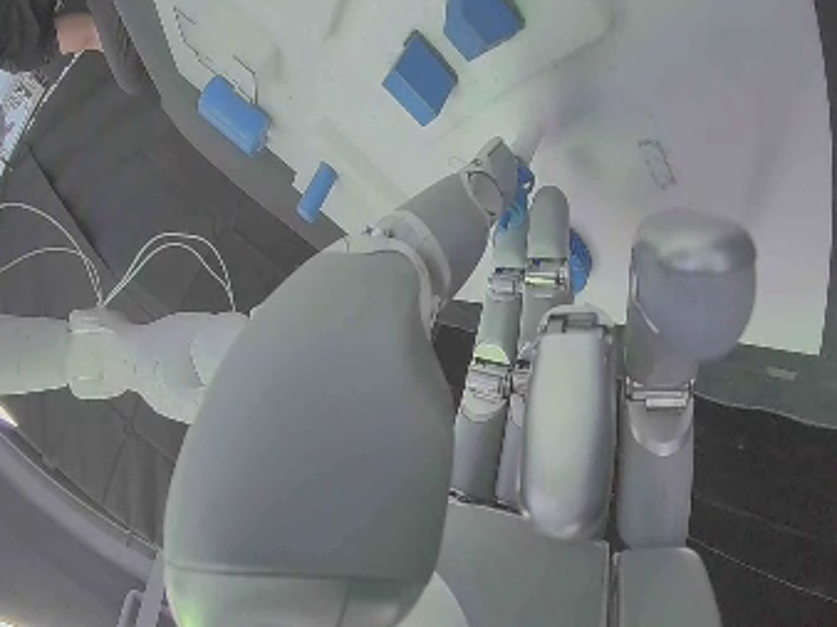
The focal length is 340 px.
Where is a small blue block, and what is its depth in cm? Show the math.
Position in the image: (419, 80)
Edge pixels: (400, 58), (444, 102)
Size in the image = √((444 - 400)² + (102 - 58)²) = 62 px
True size ≈ 2.0 cm
Distance = focal length × true size / size in the image = 340 × 2.0 / 62 = 11.0 cm
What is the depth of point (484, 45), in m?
0.080
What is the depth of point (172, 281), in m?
1.054
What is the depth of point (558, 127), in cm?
11.6
